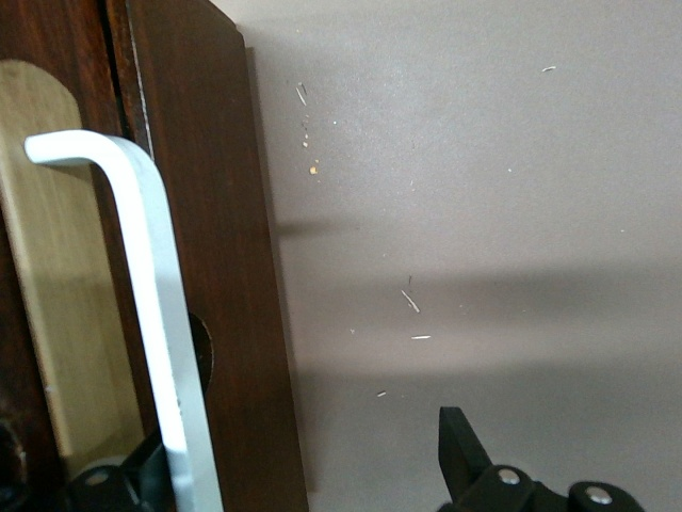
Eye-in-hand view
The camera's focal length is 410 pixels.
### If I drew a straight line from the white bar handle located at (150, 321) to the spot at pixel (16, 131), how long would it be? Roughly is fine.
61mm

### quick q: the spot at pixel (288, 91) under 100mm from the cam?
Nope

### Which is the closer of the two, the spot at pixel (482, 464) or the spot at pixel (591, 436)?
The spot at pixel (482, 464)

### please estimate depth for the white bar handle located at (150, 321)
Roughly is fine.
111mm

### So how far away from us is the spot at pixel (16, 131) in this picture? Roughly is fine.
108mm

### Quick one: the spot at pixel (171, 292) or the spot at pixel (302, 337), which is farther out from the camera?
The spot at pixel (302, 337)

### How far off is the spot at pixel (288, 91) from the spot at pixel (302, 337)? Roughly is fine.
157mm

### please estimate depth for the spot at pixel (28, 209)
Roughly is fine.
108mm

